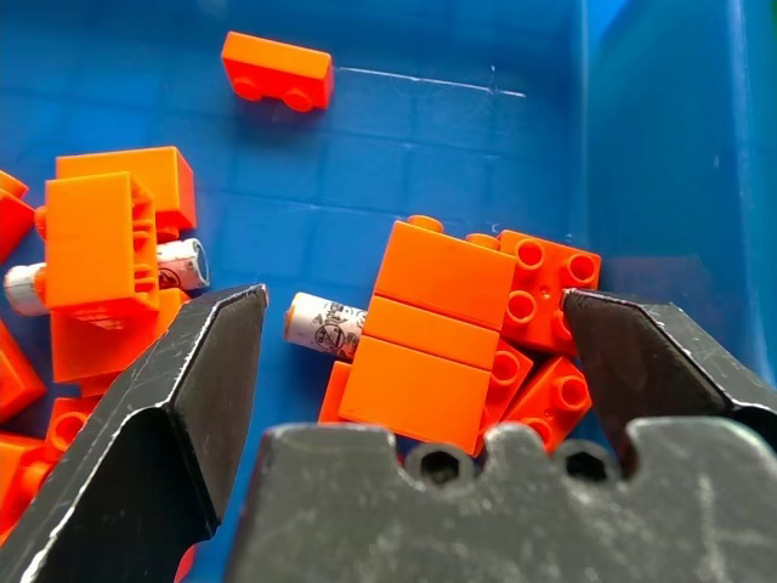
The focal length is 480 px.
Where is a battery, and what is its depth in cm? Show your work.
Pixel: (322, 324)
Opposite edges: (316, 349), (330, 300)
Apparent span = sqrt((330 - 316)**2 + (349 - 300)**2) = 51 px
True span ~ 1.4 cm
Distance = focal length * true span / apparent span = 480 * 1.4 / 51 = 13.2 cm
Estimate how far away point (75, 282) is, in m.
0.111
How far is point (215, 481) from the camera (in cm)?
6.8
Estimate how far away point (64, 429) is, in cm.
12.2
